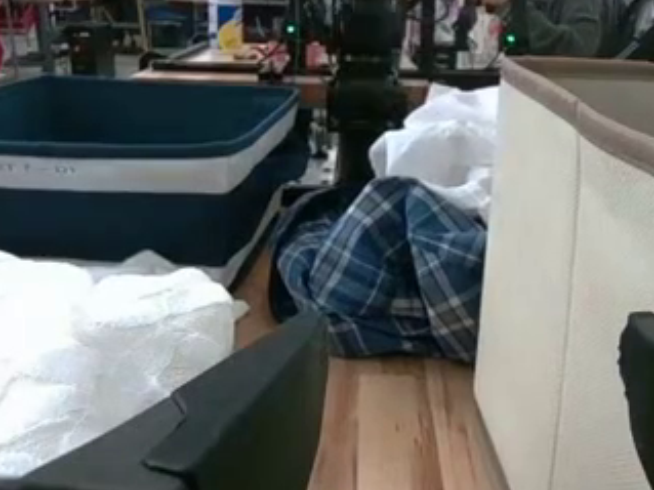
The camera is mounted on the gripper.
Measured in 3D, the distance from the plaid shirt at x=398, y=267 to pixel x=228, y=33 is 224 cm.
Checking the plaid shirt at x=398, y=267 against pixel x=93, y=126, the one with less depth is the plaid shirt at x=398, y=267.
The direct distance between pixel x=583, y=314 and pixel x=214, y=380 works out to 17 cm.
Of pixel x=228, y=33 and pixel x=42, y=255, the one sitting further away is pixel x=228, y=33.
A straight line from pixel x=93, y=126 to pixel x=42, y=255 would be 24 cm long.
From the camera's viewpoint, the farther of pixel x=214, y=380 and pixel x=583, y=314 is pixel x=583, y=314.
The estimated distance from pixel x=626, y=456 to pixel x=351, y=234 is 26 cm.
